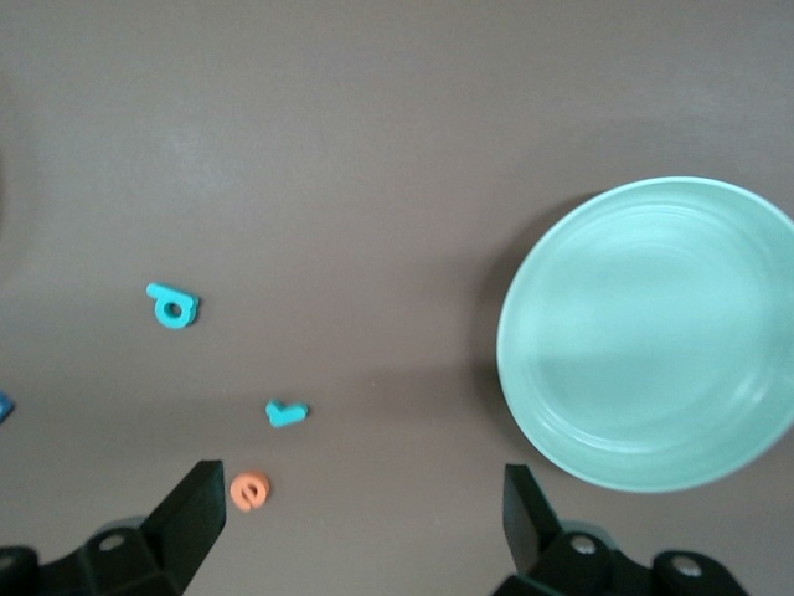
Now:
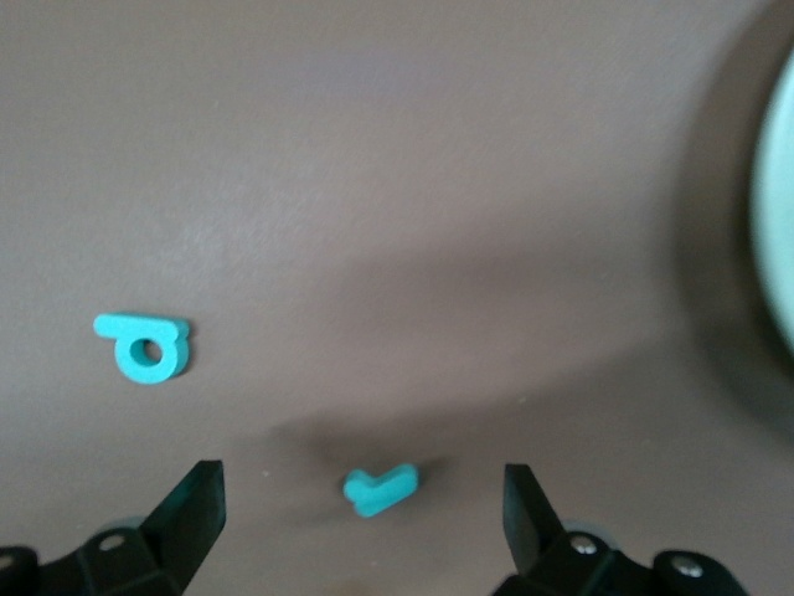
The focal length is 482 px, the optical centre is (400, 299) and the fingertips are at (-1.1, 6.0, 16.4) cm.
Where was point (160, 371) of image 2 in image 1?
[179, 322]
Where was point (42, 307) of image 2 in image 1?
[116, 269]
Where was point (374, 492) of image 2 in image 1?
[281, 413]
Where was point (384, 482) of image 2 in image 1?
[288, 409]
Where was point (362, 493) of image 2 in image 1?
[275, 413]
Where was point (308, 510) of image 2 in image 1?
[243, 416]
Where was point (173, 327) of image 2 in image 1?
[190, 300]
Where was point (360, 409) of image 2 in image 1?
[283, 366]
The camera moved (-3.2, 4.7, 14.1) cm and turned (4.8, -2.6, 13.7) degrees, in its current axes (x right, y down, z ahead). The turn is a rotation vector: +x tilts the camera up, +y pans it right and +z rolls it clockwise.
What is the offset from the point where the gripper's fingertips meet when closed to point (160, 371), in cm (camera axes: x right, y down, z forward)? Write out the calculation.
Same point in image 1: (179, 322)
Lens distortion: small
With the camera's turn undone = (179, 322) rotated by (-4.8, 2.6, -13.7) degrees = (219, 410)
Disparity in x = 219 - 160 = 59 px
Pixels from centre = 219 - 400 = -181 px
Depth = (focal length × move right - pixels from centre × move ahead) / disparity = (482 × (-3.2) - (-181) × 14.1) / 59 = (-1542.4 - (-2552.1)) / 59 = 1009.7 / 59 = 17.1 cm
Right of the camera = (x - centre x) × depth / focal length = (160 - 400) × 17.1 / 482 = -8.5 cm
Down from the camera = (y - centre y) × depth / focal length = (371 - 299) × 17.1 / 482 = 2.6 cm
From the fingertips = (right, down, depth) - fingertips = (-8.5, 2.6, 17.1) - (-1.1, 6.0, 16.4) = (-7.4, -3.4, 0.7) cm
Would the fingertips close on that exact spot? no
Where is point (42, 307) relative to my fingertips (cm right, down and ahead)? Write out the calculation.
Same point in image 1: (116, 269)
Lens distortion: small
With the camera's turn undone = (116, 269) rotated by (-4.8, 2.6, -13.7) degrees = (149, 373)
Disparity in x = 149 - 42 = 107 px
Pixels from centre = 149 - 400 = -251 px
Depth = (focal length × move right - pixels from centre × move ahead) / disparity = (482 × (-3.2) - (-251) × 14.1) / 107 = (-1542.4 - (-3539.1)) / 107 = 1996.7 / 107 = 18.7 cm
Right of the camera ≈ -14.1 cm
Down from the camera ≈ 0.3 cm
From the fingertips = (right, down, depth) - fingertips = (-14.1, 0.3, 18.7) - (-1.1, 6.0, 16.4) = (-13.0, -5.7, 2.3) cm
Would the fingertips close on that exact spot? no
